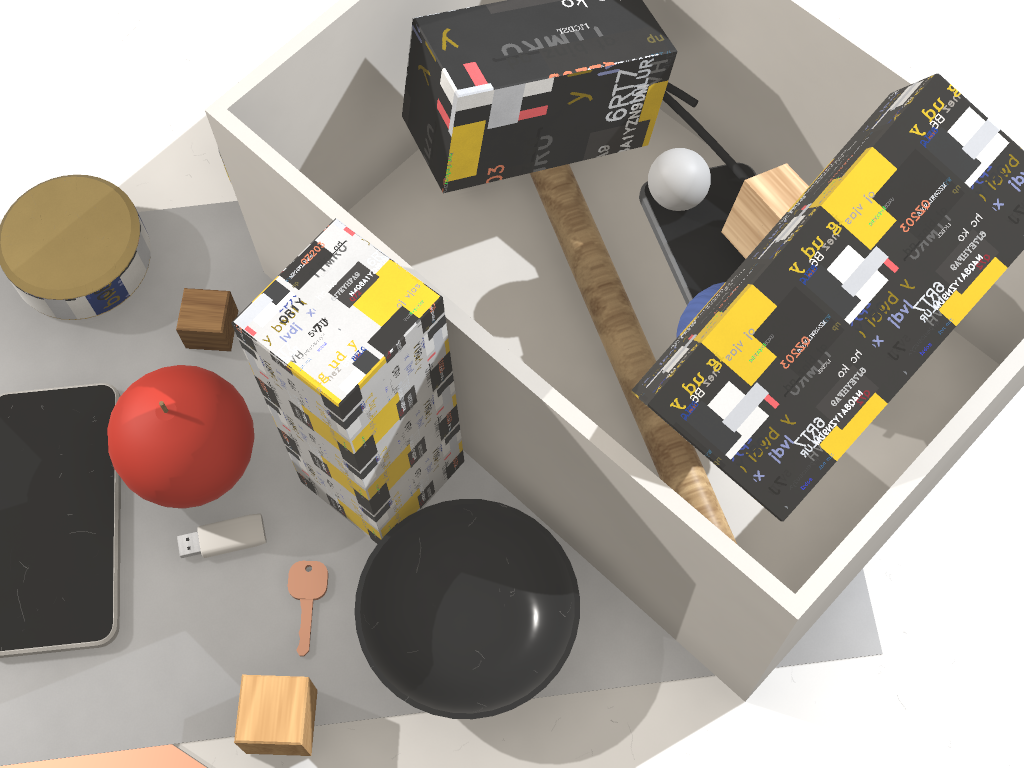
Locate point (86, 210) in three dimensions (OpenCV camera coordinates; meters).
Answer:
(-0.253, -0.103, 0.852)

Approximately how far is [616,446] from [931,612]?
249 mm

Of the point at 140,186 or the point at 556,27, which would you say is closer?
the point at 556,27

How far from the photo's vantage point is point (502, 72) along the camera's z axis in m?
0.748

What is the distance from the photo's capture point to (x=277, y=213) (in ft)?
2.476

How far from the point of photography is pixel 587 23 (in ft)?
2.557

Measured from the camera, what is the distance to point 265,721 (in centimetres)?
72.7

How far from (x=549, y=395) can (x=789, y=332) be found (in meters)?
0.111

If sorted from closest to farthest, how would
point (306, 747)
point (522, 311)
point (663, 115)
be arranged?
point (306, 747) < point (522, 311) < point (663, 115)

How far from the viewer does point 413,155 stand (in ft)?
2.957

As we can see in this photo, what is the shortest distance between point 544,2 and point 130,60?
1.017ft

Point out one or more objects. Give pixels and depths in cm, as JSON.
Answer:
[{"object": "cube", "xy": [207, 319], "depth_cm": 82.9}, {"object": "plug", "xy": [223, 537], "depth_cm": 79.6}]

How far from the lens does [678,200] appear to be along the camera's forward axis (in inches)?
30.17

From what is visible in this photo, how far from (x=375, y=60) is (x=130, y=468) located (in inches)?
10.24

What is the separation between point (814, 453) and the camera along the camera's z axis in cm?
62.0

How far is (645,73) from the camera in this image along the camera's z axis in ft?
2.566

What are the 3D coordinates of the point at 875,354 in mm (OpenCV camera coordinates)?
(157, -13, 617)
